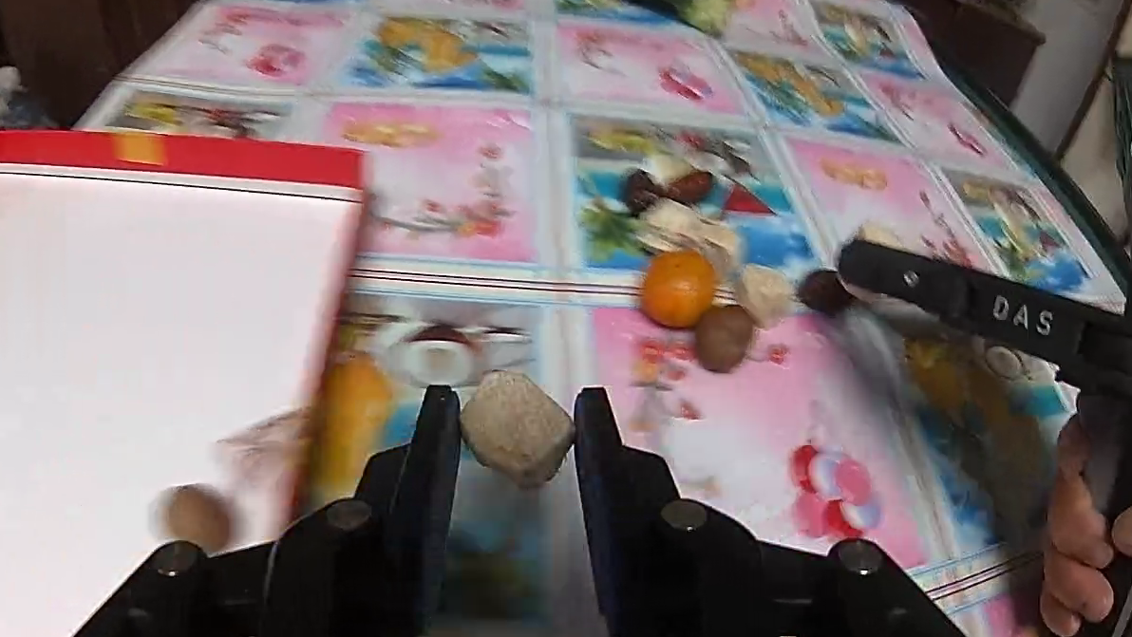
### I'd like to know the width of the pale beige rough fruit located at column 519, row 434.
2.2 cm

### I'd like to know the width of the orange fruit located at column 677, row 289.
2.9 cm

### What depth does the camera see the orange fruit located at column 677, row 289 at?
21.9 cm

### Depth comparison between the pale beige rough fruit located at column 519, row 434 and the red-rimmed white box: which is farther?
the red-rimmed white box

